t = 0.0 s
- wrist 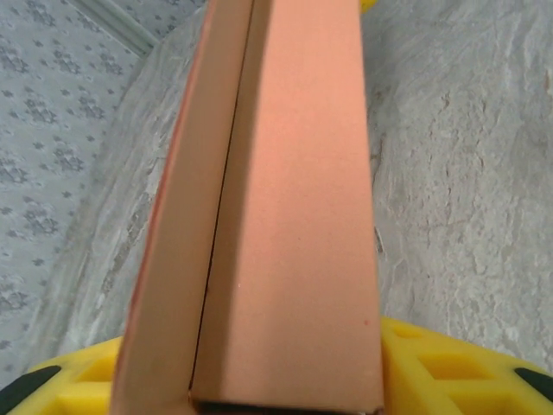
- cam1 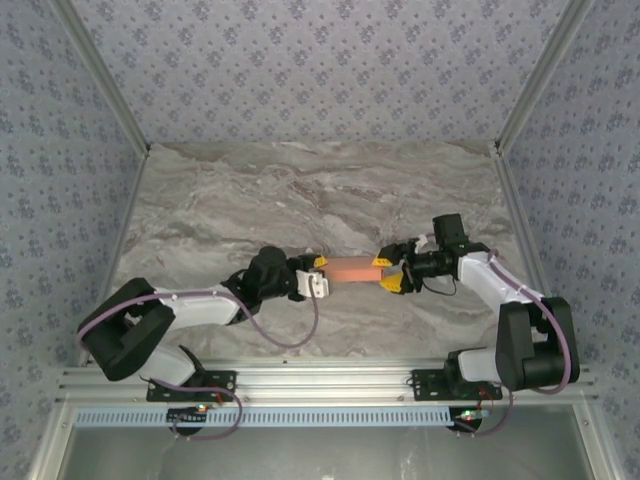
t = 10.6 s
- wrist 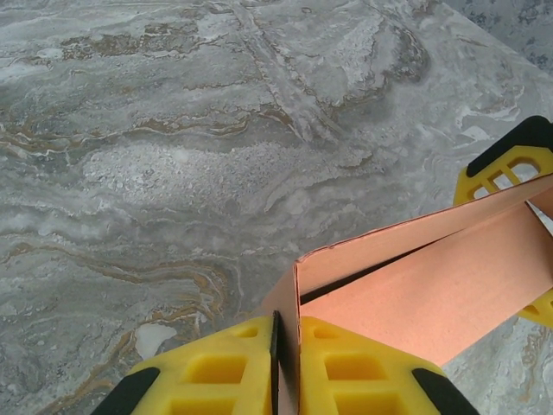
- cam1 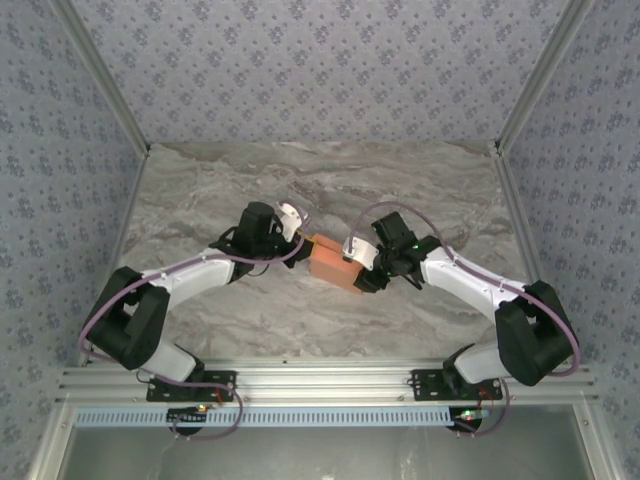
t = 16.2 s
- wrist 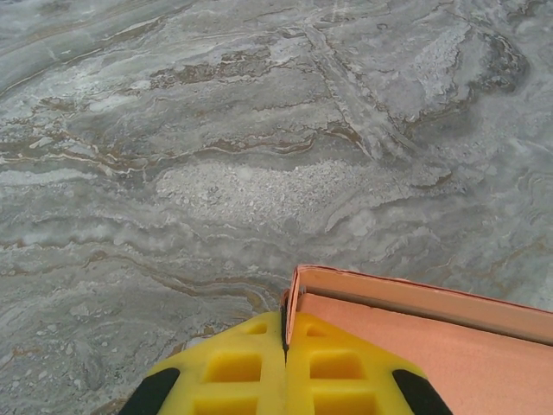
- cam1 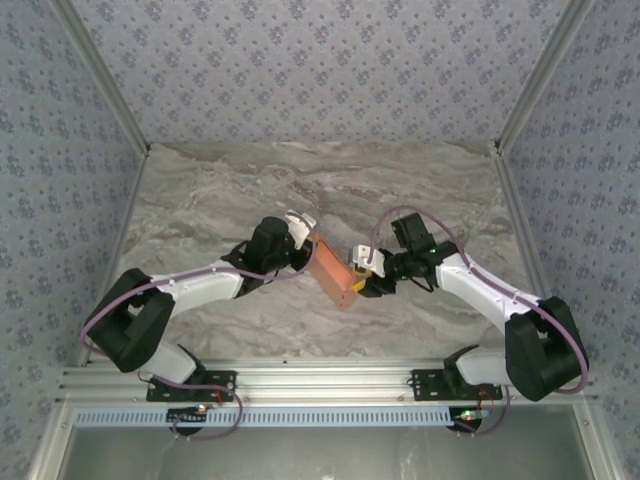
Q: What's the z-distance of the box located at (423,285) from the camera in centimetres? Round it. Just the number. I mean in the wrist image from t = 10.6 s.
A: 12
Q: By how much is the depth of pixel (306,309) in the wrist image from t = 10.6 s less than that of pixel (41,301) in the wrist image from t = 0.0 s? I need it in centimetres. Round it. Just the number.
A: 36
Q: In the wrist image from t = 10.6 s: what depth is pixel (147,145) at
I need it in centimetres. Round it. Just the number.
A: 25
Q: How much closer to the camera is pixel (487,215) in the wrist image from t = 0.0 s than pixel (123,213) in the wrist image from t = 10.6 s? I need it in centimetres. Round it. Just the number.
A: 6
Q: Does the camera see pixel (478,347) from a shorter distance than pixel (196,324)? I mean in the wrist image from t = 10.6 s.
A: no
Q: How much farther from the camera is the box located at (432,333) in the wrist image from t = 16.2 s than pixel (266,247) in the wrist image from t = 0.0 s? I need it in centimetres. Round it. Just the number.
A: 3
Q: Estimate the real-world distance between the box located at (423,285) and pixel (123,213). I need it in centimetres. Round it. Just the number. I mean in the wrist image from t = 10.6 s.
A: 18
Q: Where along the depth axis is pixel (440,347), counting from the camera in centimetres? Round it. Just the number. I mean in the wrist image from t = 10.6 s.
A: 12
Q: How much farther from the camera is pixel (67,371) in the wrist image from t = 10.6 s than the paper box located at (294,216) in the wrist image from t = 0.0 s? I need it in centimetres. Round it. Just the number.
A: 10
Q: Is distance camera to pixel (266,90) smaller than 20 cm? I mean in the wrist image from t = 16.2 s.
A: no
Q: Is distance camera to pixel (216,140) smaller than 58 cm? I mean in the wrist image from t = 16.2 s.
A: yes
